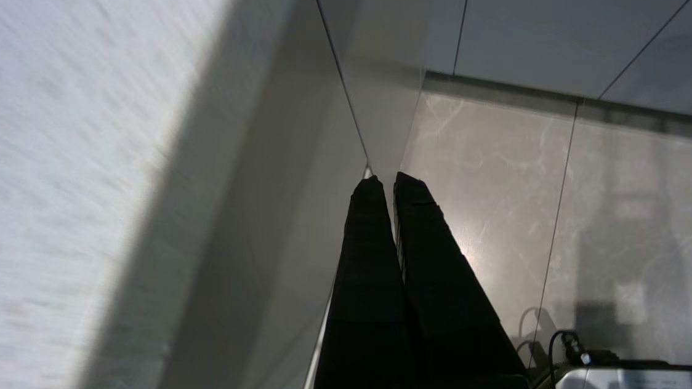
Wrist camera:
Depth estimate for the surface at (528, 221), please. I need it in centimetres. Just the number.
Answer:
91.1
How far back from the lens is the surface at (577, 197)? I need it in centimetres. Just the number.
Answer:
90.6
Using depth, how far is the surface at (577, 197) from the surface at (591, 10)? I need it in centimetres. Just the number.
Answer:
41.8
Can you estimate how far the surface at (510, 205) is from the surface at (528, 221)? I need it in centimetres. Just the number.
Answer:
5.3
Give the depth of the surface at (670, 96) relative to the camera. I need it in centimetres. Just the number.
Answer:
79.2
